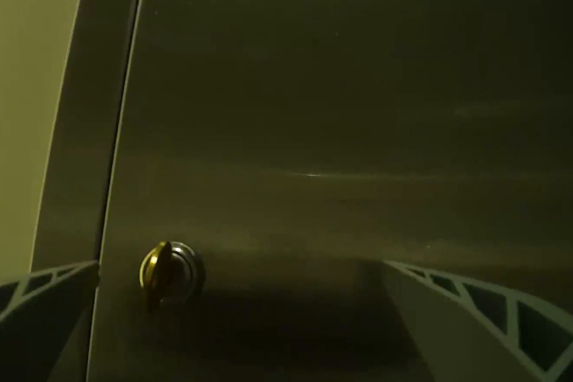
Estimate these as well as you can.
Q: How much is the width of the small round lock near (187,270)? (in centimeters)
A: Roughly 2.2 cm.
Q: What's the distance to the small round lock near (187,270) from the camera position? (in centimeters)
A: 14.0 cm, roughly.
